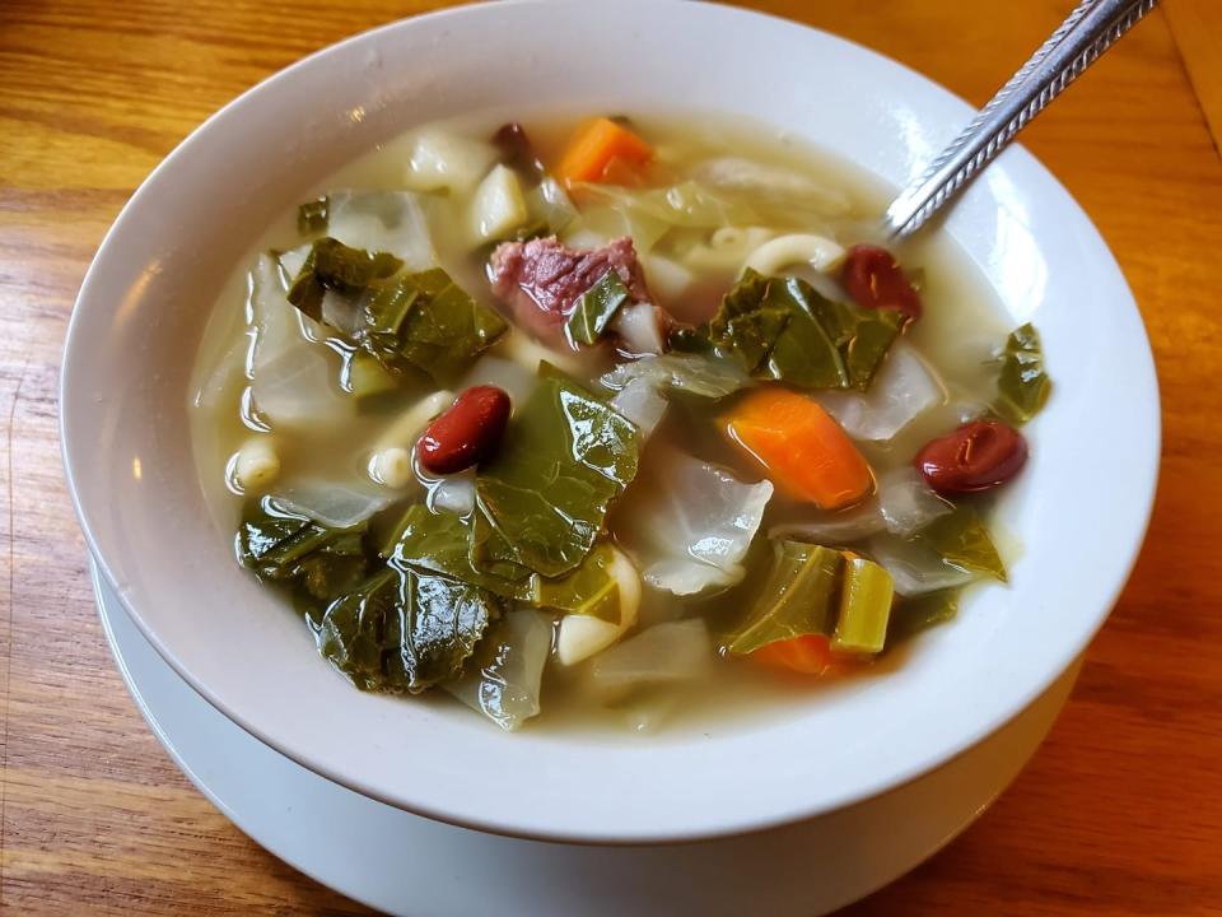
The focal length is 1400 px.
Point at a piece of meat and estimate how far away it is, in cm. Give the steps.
Pixel: (559, 280)
Edges: (493, 287), (642, 271)
Span in the image = √((642 - 493)² + (287 - 271)²) = 150 px
True span ≈ 2.6 cm
Distance = focal length · true span / span in the image = 1400 · 2.6 / 150 = 24.3 cm
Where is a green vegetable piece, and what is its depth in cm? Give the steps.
Pixel: (532, 590)
Edges: (392, 534), (619, 600)
Span in the image = √((619 - 392)² + (600 - 534)²) = 236 px
True span ≈ 3.4 cm
Distance = focal length · true span / span in the image = 1400 · 3.4 / 236 = 20.2 cm
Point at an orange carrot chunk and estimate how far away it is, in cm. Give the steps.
Pixel: (800, 447)
Edges: (740, 401), (864, 496)
Span in the image = √((864 - 740)² + (496 - 401)²) = 156 px
True span ≈ 2.5 cm
Distance = focal length · true span / span in the image = 1400 · 2.5 / 156 = 22.4 cm
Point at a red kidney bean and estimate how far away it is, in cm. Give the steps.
Pixel: (973, 457)
Edges: (918, 470), (1026, 443)
Span in the image = √((1026 - 918)² + (470 - 443)²) = 111 px
True span ≈ 1.7 cm
Distance = focal length · true span / span in the image = 1400 · 1.7 / 111 = 21.4 cm
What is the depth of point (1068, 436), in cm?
21.2
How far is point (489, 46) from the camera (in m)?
0.254
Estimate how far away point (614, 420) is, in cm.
21.4
